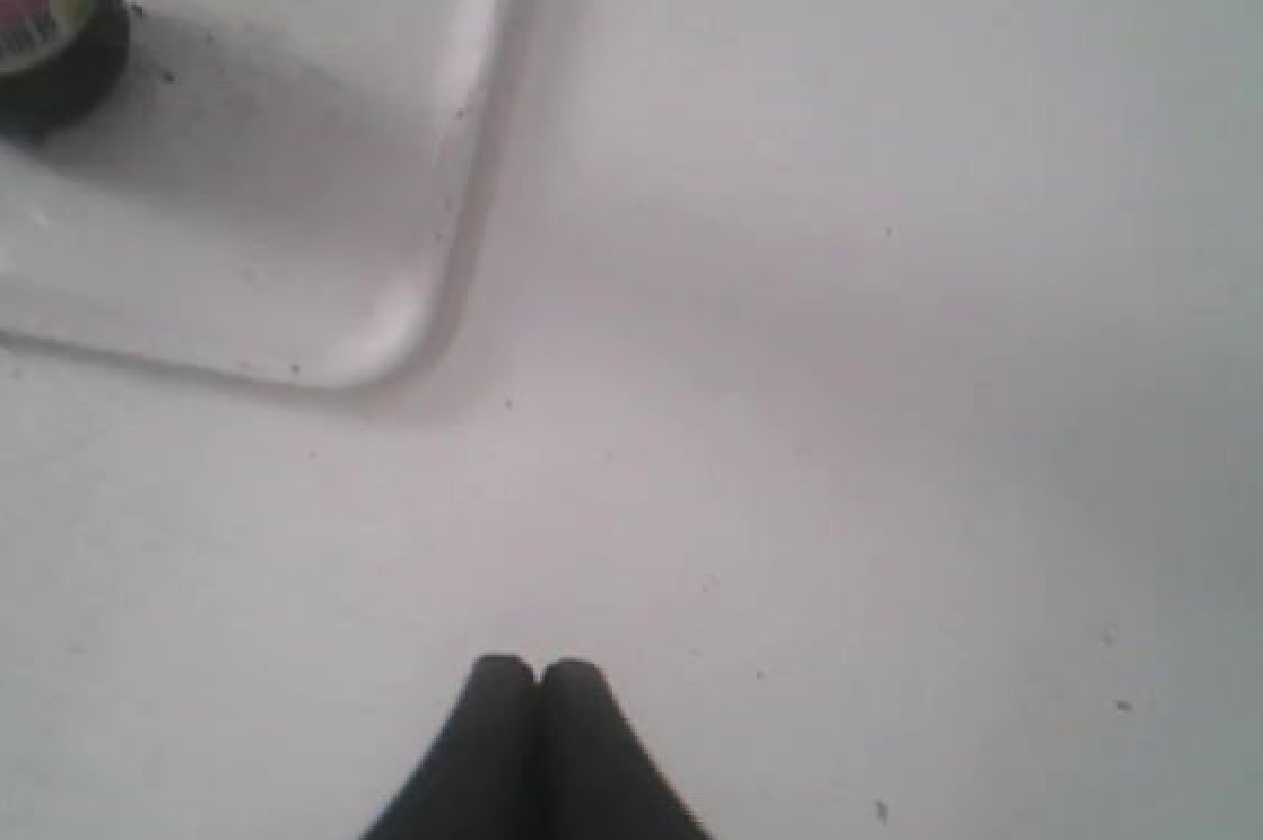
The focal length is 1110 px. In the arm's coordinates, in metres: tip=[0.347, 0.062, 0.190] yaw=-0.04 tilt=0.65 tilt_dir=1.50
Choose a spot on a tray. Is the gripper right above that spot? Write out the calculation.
Tray: pixel (251, 217)
Where the gripper would land: (502, 772)
Gap right in the picture ≈ -0.079 m
Gap up in the picture ≈ 0.160 m
Picture right, in the arm's axes = (cos(yaw), sin(yaw)) = (cos(-0.04), sin(-0.04)) = (0.999, -0.040)
Picture up, in the arm's axes = (-sin(yaw), cos(yaw)) = (0.040, 0.999)
Move = gap right * picture right + gap up * picture up = -0.079 * (0.999, -0.040) + 0.160 * (0.040, 0.999) = (-0.073, 0.163) m
Goal = tip + move = (0.347, 0.062) + (-0.073, 0.163) = (0.274, 0.225) m
Distance to move = sqrt((-0.073)^2 + 0.163^2) = 0.179 m
Lined up (within 0.02 m)? 0.179 >= 0.02, so no
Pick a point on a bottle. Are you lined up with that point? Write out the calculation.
Bottle: pixel (14, 44)
Where the gripper would land: (502, 772)
Gap right in the picture ≈ -0.133 m
Gap up in the picture ≈ 0.183 m
Picture right, in the arm's axes = (cos(yaw), sin(yaw)) = (cos(-0.04), sin(-0.04)) = (0.999, -0.040)
Picture up, in the arm's axes = (-sin(yaw), cos(yaw)) = (0.040, 0.999)
Move = gap right * picture right + gap up * picture up = -0.133 * (0.999, -0.040) + 0.183 * (0.040, 0.999) = (-0.126, 0.188) m
Goal = tip + move = (0.347, 0.062) + (-0.126, 0.188) = (0.221, 0.250) m
Distance to move = sqrt((-0.126)^2 + 0.188^2) = 0.226 m
Lined up (within 0.02 m)? 0.226 >= 0.02, so no
